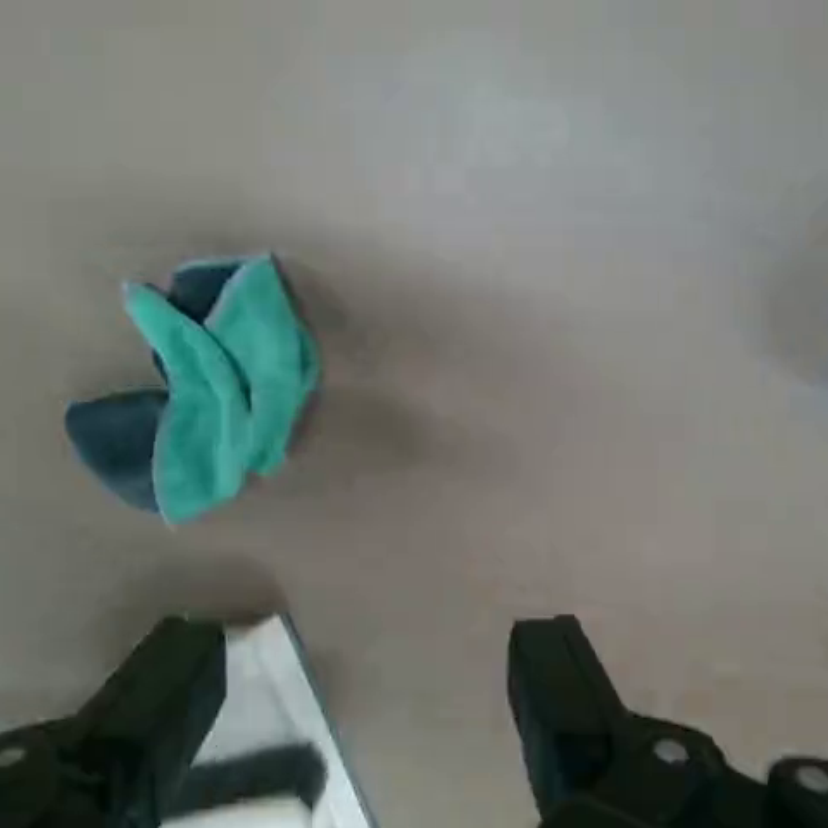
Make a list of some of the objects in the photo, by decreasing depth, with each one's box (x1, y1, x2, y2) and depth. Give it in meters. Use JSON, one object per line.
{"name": "black and white object", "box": [164, 616, 373, 828], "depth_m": 0.427}
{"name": "green cloth", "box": [124, 255, 319, 524], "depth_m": 0.319}

